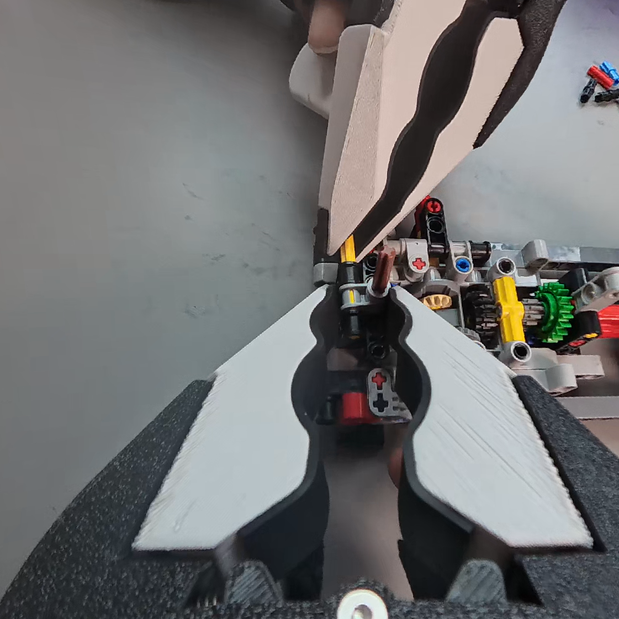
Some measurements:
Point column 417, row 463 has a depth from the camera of 3in.
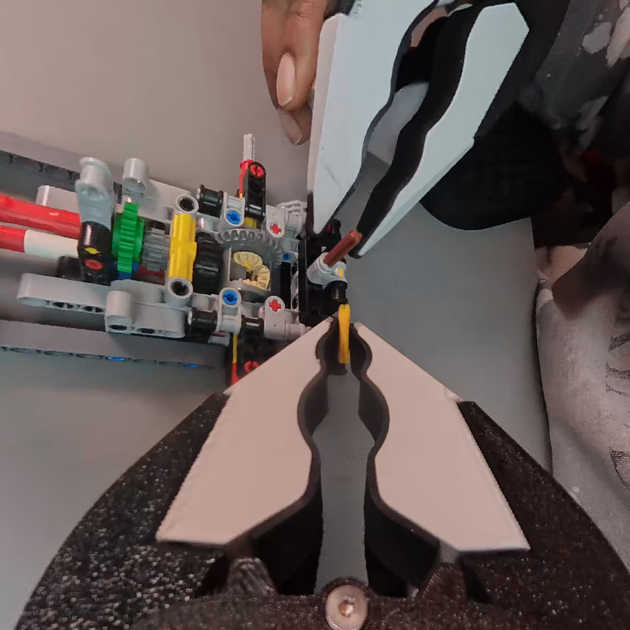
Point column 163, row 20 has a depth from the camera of 8in.
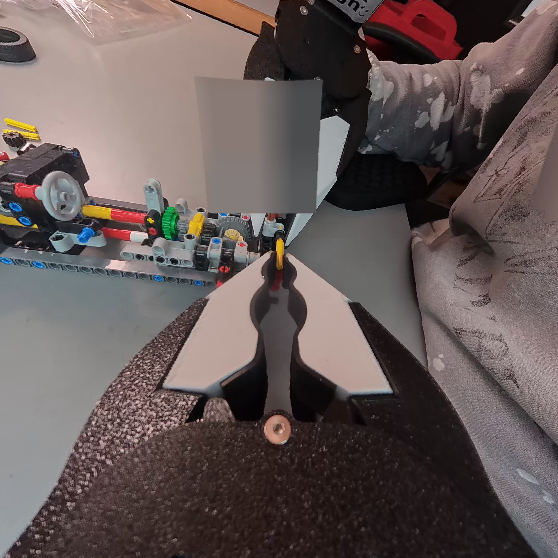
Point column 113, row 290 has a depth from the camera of 6in.
